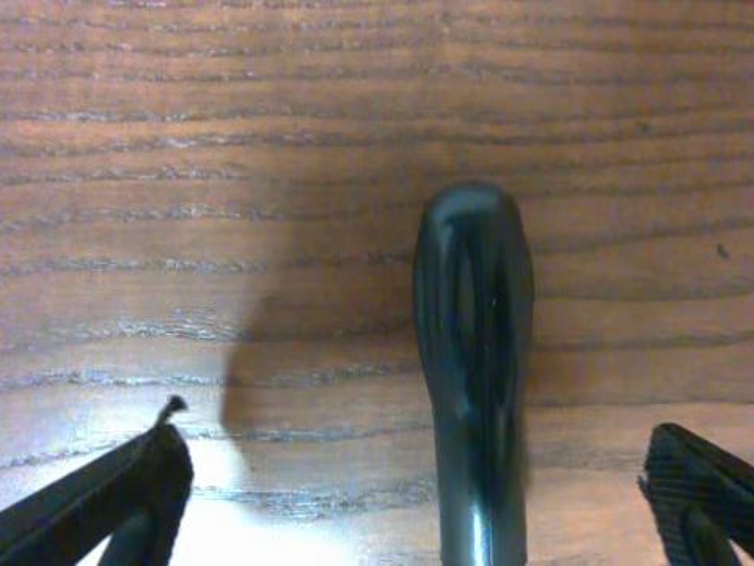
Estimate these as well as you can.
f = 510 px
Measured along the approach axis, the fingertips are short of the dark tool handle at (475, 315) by 0.4 in.
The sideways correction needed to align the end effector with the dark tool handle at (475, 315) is 0.4 in right.
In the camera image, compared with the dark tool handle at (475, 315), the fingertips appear lower.
